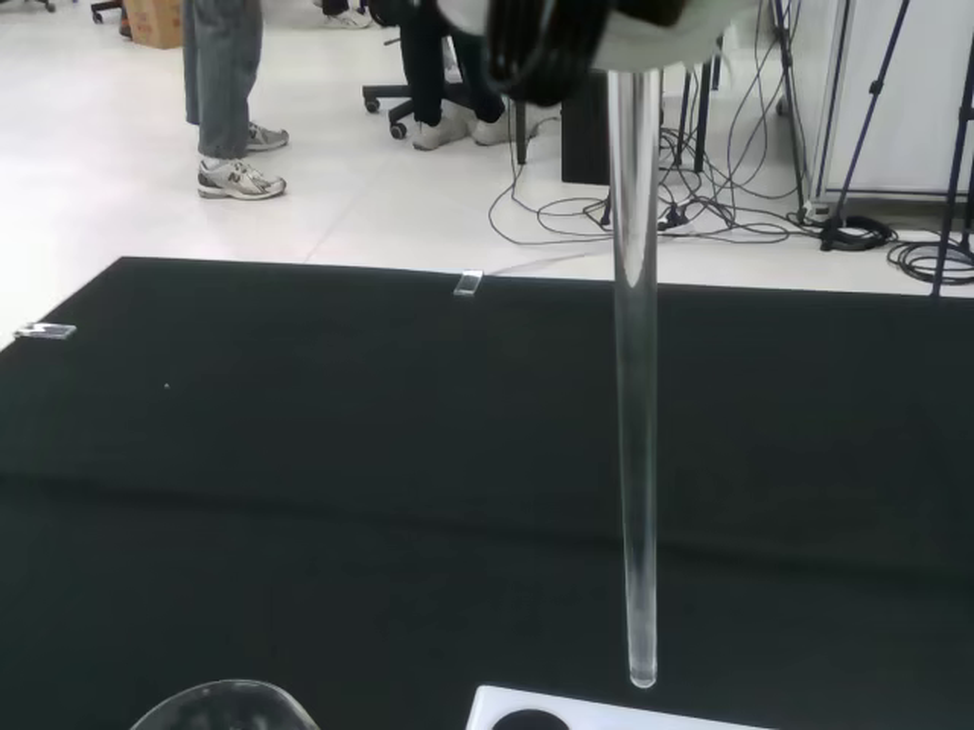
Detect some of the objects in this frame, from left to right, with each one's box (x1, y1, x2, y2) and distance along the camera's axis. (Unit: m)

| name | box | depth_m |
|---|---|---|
| black cable | [489, 26, 817, 246] | 3.059 |
| black tripod | [820, 0, 910, 251] | 2.701 |
| black cable | [887, 239, 974, 286] | 2.574 |

